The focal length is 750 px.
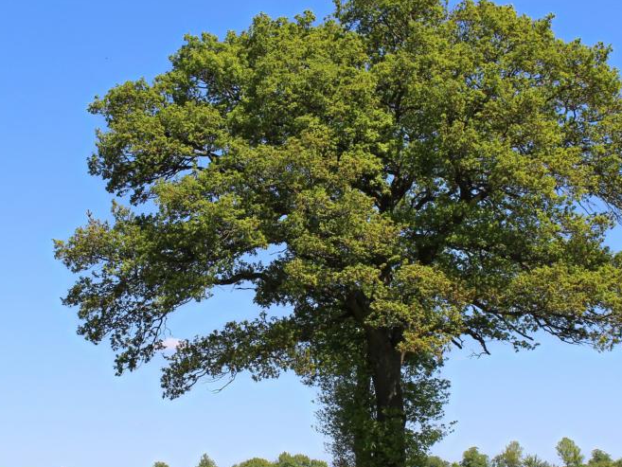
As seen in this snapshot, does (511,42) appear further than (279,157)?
Yes

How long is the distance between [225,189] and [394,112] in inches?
282

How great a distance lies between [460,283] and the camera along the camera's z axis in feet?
73.7

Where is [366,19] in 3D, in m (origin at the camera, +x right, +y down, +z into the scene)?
(1.97, -7.68, 27.55)

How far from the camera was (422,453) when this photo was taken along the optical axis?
24606mm

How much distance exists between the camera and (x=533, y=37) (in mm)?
24939

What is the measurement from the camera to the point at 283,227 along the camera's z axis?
74.3 ft

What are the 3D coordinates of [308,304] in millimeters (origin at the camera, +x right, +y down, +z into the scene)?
(-111, 2472, 25962)

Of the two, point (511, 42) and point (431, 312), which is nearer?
point (431, 312)

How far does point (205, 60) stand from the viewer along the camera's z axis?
25.7 meters

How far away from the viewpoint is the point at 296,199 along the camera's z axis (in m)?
22.0

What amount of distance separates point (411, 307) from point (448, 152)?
501cm

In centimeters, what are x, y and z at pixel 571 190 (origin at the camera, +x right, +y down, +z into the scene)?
(785, -127, 2348)

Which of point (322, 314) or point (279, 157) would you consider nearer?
point (279, 157)

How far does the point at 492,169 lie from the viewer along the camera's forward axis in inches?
890

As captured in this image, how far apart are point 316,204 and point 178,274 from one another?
479 centimetres

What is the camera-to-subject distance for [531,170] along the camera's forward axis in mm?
22359

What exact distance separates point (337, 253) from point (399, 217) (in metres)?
2.79

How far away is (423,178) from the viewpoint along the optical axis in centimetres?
2402

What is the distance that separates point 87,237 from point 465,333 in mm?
12811

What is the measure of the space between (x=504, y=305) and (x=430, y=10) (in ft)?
35.1
